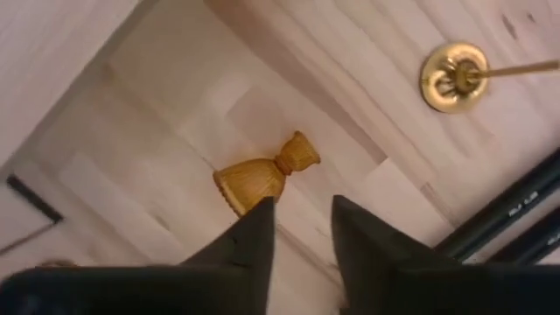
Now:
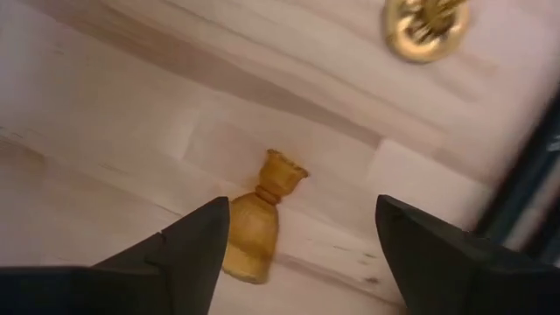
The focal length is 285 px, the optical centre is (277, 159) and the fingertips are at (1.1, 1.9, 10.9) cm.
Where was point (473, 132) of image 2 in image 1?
[457, 181]
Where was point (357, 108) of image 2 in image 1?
[376, 126]
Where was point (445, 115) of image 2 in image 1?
[441, 159]
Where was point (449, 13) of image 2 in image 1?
[474, 81]
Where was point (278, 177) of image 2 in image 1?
[295, 155]
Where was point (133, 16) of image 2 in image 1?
out of view
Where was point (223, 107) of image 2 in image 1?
[271, 84]
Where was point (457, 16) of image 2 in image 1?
[478, 85]
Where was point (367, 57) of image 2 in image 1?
[400, 90]
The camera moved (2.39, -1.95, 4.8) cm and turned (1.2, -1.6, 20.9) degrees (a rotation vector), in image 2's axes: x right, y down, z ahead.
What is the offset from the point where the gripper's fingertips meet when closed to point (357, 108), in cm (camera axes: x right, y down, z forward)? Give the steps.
Match in image 1: (376, 126)
Lens distortion: small
Without the rotation = (376, 126) rotated by (-1.2, 1.6, -20.9) degrees = (367, 97)
Shift in y = 97 - 108 = -11 px
Pixels from centre = 97 - 159 = -62 px
Depth = (focal length · move down - pixels from centre · move ahead) / shift = (285 · (-1.95) - (-62) · 4.8) / (-11) = (-555.75 - (-297.6)) / (-11) = -258.15 / (-11) = 23.5 cm
Right of the camera = (x - centre x) · depth / focal length = (357 - 277) · 23.5 / 285 = 6.6 cm
Down from the camera = (y - centre y) · depth / focal length = (108 - 159) · 23.5 / 285 = -4.2 cm
Offset = (right, down, depth) - fingertips = (6.6, -4.2, 23.5) - (1.1, 1.9, 10.9) = (5.5, -6.1, 12.6) cm
If I closed now, would that point be between the fingertips? no
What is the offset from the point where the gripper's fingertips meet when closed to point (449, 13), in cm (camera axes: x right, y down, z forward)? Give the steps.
Match in image 1: (474, 81)
Lens distortion: small
Without the rotation = (474, 81) rotated by (-1.2, 1.6, -20.9) degrees = (444, 19)
Shift in y = 19 - 13 = 6 px, too small to triangulate
Depth by eye ≈ 21.6 cm
Right of the camera ≈ 13.2 cm
Down from the camera ≈ -11.2 cm
Offset = (right, down, depth) - fingertips = (13.2, -11.2, 21.6) - (1.1, 1.9, 10.9) = (12.1, -13.1, 10.7) cm
If I closed now, would that point be between the fingertips? no
